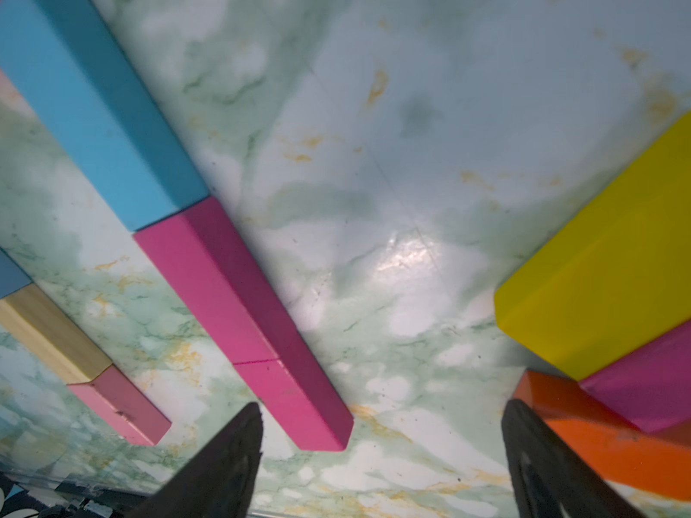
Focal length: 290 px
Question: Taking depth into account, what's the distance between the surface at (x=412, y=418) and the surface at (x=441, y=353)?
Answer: About 4.5 cm apart.

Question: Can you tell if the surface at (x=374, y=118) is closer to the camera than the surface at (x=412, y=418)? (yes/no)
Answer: Yes.

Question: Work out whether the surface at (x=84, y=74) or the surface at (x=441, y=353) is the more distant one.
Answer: The farther one is the surface at (x=441, y=353).

